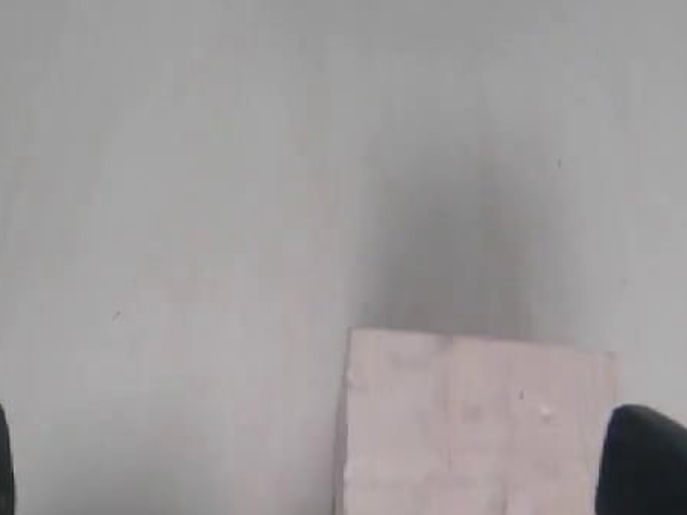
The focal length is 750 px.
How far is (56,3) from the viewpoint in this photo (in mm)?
403

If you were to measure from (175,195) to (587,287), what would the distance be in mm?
185

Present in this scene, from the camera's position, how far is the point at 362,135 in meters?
0.36

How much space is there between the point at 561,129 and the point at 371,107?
9.2cm

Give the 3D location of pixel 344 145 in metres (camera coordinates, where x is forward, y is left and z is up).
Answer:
(0.358, 0.000, 0.054)

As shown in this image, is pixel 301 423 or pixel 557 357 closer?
pixel 557 357

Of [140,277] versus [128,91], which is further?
[128,91]

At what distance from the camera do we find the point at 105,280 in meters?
0.32

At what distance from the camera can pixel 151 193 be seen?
0.34 m

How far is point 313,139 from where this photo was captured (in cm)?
35.9

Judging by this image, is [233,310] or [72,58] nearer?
[233,310]

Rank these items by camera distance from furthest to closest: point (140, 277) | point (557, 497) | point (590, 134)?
point (590, 134) → point (140, 277) → point (557, 497)

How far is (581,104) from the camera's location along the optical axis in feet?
1.23

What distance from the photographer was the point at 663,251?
0.33 m

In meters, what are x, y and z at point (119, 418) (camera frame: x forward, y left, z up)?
(0.286, 0.086, -0.062)

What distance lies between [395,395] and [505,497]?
0.126ft

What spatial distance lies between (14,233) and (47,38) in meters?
0.12

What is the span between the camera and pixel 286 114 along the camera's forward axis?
366mm

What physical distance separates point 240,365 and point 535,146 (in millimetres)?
175

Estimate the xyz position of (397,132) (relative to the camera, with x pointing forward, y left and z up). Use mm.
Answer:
(362, -26, 60)

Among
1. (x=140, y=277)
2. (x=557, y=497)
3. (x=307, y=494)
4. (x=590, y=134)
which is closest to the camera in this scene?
(x=557, y=497)

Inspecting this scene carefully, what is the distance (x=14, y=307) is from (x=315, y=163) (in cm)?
14.7

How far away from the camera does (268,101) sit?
370 mm
